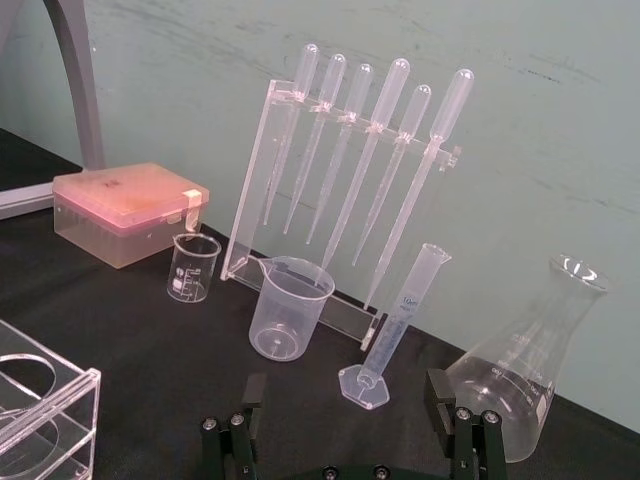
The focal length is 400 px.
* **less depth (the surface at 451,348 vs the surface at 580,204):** the surface at 451,348
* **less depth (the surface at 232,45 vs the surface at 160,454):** the surface at 160,454
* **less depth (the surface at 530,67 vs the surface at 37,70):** the surface at 530,67
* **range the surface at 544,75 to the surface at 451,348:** 15.1 inches
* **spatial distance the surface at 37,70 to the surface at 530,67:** 37.0 inches
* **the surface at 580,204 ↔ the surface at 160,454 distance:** 23.0 inches
